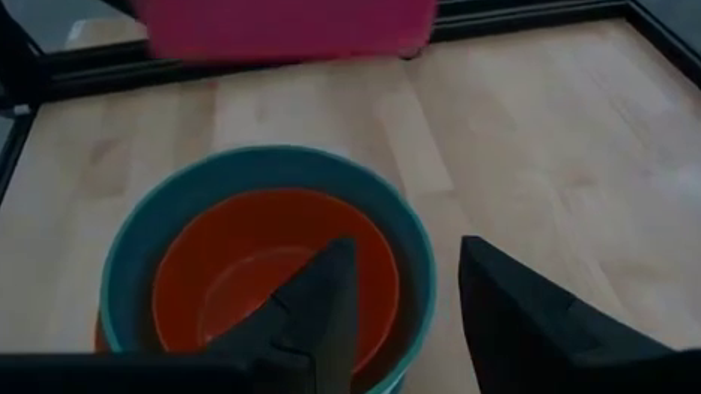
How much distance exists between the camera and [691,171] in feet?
1.456

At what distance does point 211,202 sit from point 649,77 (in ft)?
1.659

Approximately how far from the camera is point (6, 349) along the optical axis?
37.1cm

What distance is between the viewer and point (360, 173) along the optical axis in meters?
0.270

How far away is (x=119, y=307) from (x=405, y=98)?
38.4cm

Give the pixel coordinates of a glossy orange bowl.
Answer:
[271,274]

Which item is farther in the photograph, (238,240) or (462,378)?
(462,378)

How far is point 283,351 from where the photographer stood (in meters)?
0.060

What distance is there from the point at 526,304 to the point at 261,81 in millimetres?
531

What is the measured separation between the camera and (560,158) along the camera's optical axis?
0.463 m

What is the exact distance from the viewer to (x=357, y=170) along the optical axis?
0.271 meters

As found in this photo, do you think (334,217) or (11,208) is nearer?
(334,217)

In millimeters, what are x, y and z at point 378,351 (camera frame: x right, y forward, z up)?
(13, 232, -72)

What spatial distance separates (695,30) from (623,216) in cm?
213.2

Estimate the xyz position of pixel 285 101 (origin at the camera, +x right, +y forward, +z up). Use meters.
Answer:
(-0.073, 0.540, 0.107)

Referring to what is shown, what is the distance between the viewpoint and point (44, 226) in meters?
0.444

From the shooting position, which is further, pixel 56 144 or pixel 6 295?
pixel 56 144

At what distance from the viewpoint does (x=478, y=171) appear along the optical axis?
45.7cm
